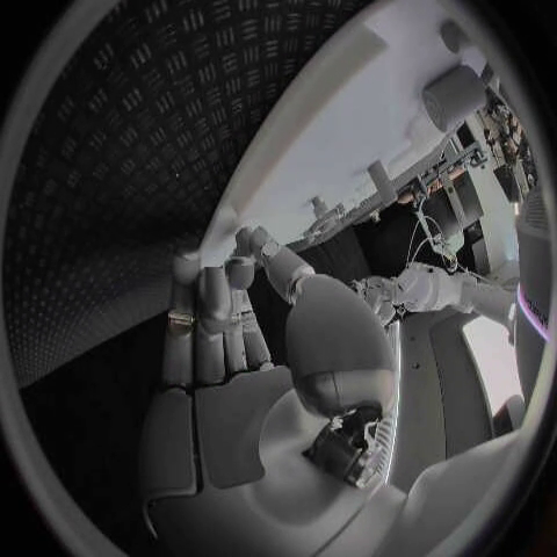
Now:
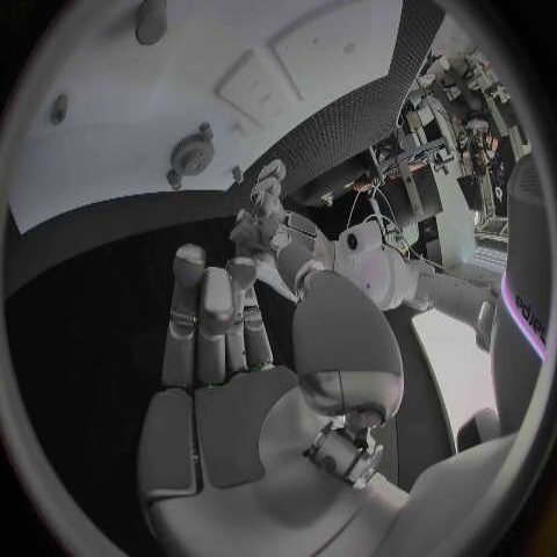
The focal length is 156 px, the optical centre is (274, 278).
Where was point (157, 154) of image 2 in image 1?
[309, 222]
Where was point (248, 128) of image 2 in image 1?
[356, 198]
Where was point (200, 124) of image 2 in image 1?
[338, 204]
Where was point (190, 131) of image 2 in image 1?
[332, 208]
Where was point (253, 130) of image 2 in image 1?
[358, 199]
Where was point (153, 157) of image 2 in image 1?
[307, 223]
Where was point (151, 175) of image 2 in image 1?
[297, 233]
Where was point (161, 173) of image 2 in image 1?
[302, 231]
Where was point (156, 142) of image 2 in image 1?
[314, 216]
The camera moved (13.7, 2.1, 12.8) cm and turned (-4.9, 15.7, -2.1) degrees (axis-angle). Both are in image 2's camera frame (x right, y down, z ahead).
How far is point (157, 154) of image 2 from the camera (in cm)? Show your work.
Same point in image 1: (309, 222)
Lens distortion: too large to triangulate
Estimated depth ≈ 13.7 cm
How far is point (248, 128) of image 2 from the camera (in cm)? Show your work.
Same point in image 1: (356, 198)
Lens distortion: too large to triangulate
Estimated depth ≈ 19.1 cm
